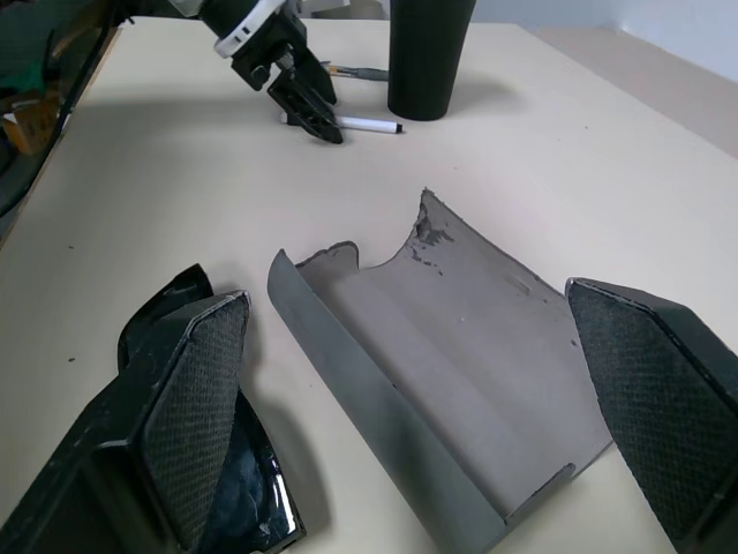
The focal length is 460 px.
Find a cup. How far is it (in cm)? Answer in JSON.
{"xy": [429, 59], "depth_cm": 39.9}
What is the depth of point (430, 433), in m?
0.172
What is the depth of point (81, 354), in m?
0.217
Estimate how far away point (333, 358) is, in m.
0.208
